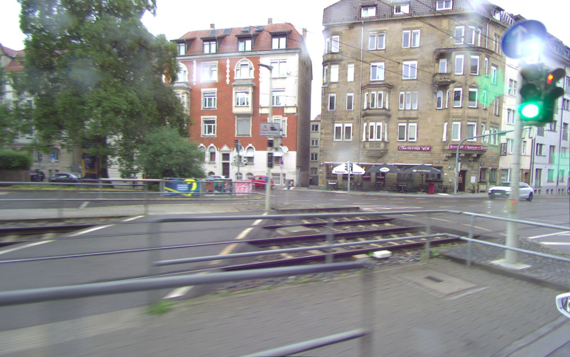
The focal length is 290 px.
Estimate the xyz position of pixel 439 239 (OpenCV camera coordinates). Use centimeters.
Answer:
(390, 145, 749)

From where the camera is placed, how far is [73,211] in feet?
28.1

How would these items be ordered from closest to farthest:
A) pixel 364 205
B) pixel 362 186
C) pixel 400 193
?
pixel 364 205 → pixel 400 193 → pixel 362 186

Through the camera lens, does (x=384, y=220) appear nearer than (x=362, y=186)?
Yes

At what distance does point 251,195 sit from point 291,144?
19.3m

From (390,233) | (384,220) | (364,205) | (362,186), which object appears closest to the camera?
(390,233)

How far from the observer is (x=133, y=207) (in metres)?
9.67

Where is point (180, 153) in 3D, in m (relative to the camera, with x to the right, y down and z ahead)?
(-6.35, -1.57, 17.46)

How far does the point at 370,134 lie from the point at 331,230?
35831 mm

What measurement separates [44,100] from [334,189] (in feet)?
77.5

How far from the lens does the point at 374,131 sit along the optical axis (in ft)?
110

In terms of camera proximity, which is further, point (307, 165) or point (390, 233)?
point (307, 165)

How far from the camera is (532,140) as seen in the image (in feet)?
134

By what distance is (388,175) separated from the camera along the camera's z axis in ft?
112

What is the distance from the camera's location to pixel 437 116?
32849 millimetres

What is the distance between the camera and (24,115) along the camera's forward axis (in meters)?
16.4

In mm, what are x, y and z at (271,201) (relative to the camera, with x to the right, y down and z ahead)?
(-653, 831, 11926)

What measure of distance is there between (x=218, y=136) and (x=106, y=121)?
2305cm

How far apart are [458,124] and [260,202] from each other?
94.1 feet

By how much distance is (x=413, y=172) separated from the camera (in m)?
33.7

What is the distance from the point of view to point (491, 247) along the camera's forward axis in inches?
229

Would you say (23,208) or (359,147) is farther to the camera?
(359,147)

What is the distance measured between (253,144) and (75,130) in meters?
22.3
